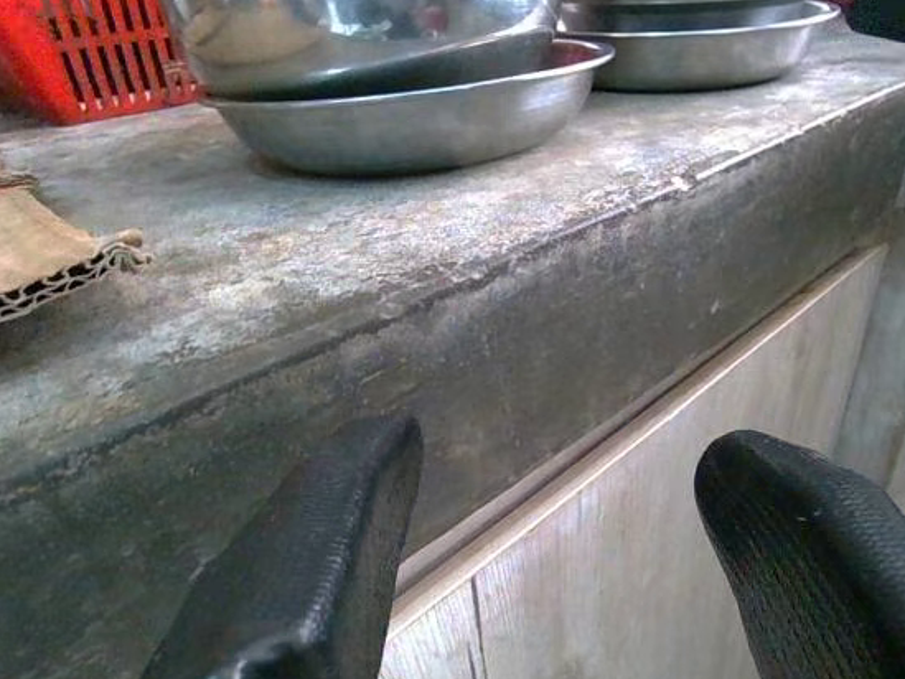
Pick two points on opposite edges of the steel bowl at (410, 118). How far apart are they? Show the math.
Actual span ≈ 12.7 cm
Opposite edges: (249, 146), (589, 89)
Span in pixels = √((589 - 249)² + (146 - 89)²) = 345 px
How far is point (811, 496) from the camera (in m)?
0.07
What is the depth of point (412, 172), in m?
0.24
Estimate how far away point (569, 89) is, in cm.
24.1
